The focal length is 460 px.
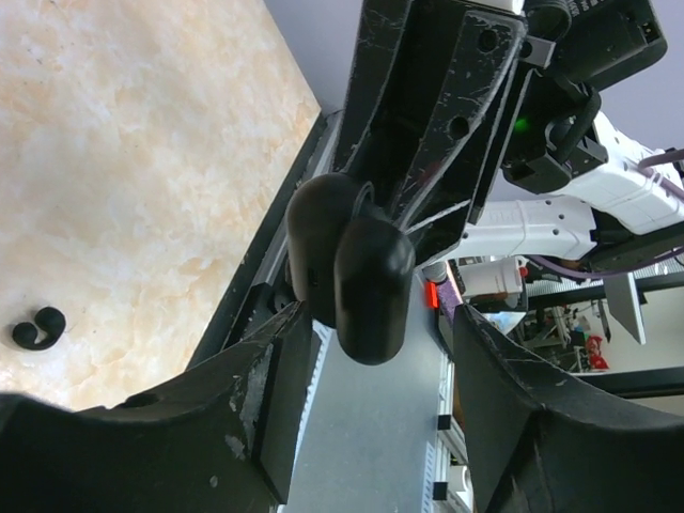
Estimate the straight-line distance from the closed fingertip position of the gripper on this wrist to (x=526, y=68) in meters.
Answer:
0.123

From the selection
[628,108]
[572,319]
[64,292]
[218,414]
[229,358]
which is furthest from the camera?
[572,319]

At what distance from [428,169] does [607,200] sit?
0.964ft

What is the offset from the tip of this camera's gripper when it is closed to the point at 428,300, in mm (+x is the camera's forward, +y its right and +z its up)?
(793, 166, -72)

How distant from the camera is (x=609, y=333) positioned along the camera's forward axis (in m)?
4.555

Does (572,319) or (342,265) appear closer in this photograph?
(342,265)

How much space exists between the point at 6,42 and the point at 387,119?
27.2cm

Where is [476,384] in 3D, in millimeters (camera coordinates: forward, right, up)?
(92, 27, -26)

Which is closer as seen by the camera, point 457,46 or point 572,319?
point 457,46

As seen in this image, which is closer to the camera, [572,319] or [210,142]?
[210,142]

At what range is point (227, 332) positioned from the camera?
43.6 centimetres

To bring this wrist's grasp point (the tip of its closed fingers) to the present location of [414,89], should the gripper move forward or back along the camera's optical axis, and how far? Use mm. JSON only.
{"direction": "forward", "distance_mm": 43}

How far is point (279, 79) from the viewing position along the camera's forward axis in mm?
609

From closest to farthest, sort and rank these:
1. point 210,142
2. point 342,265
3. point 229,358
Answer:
point 229,358 < point 342,265 < point 210,142

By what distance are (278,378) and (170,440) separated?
1.89 inches

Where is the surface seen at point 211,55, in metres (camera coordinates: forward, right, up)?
(0.492, -0.136, 0.210)

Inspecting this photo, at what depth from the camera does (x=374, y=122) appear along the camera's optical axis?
189 mm

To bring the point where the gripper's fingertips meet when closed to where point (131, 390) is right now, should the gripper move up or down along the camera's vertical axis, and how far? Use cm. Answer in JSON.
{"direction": "down", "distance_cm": 7.5}

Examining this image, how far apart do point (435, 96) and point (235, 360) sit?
0.138m

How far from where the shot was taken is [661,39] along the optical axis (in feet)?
0.713

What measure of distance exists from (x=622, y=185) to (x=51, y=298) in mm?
425

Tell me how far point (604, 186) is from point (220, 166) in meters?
0.353

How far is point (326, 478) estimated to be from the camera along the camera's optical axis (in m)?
0.509

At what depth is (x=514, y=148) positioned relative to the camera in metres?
0.297

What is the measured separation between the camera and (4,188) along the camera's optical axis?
29.1cm

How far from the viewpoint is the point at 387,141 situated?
0.634 ft

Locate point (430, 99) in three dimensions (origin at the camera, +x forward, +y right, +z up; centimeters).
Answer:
(18.8, 3.7, 6.5)
